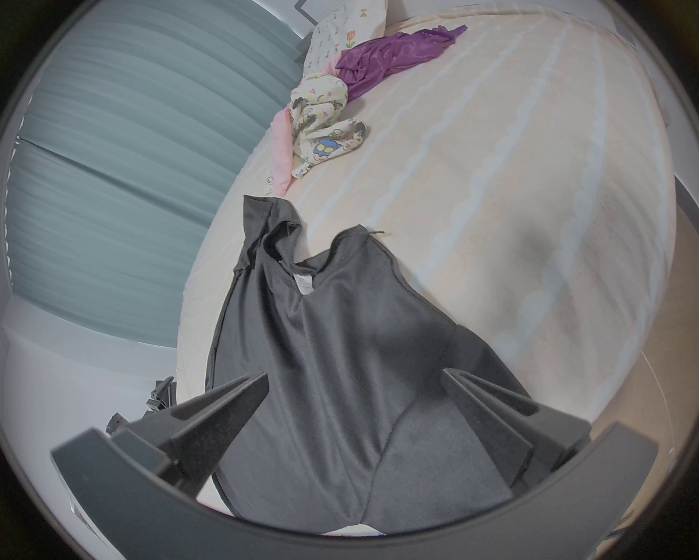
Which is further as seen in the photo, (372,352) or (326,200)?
(326,200)

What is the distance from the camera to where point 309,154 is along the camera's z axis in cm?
27.5

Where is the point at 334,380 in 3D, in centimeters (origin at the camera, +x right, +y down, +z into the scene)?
(-1.2, 8.3, 14.6)

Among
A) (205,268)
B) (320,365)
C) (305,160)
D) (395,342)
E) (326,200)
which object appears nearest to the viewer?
(395,342)

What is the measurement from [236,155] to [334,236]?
1.52 metres

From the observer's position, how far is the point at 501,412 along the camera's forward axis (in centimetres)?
4.6

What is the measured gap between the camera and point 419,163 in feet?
0.54

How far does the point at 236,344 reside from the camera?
0.955ft

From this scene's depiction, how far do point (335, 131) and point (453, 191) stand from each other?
0.681ft

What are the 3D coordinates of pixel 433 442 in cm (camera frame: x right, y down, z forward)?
(5.5, 10.6, 9.4)

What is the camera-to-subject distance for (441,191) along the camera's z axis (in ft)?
0.47

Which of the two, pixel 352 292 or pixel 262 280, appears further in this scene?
pixel 262 280

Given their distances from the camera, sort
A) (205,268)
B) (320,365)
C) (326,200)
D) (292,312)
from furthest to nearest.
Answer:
(205,268) > (326,200) > (292,312) > (320,365)

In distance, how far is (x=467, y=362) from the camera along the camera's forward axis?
0.10m

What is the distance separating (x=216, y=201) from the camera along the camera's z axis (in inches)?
49.04

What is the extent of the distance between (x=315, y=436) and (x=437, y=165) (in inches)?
11.06

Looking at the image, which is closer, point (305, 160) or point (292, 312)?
point (292, 312)

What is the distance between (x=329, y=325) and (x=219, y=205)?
5.405ft

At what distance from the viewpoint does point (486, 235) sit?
0.11 m

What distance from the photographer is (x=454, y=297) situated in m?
0.12

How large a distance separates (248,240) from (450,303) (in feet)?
1.09

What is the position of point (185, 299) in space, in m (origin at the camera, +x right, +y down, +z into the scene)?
(-1.072, 0.123, 0.996)

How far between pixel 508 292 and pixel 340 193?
20.8 cm
